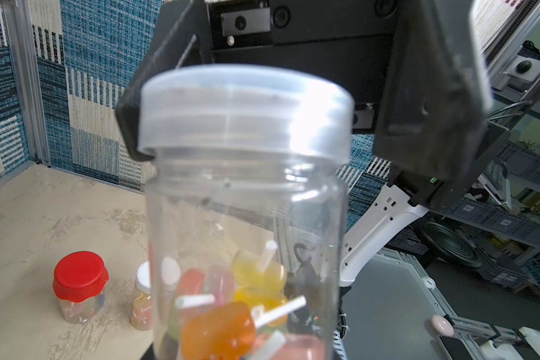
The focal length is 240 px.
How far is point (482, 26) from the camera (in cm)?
50.0
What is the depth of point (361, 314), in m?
0.617
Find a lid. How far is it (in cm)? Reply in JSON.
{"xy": [80, 281], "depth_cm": 35.7}
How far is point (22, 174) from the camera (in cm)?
61.1
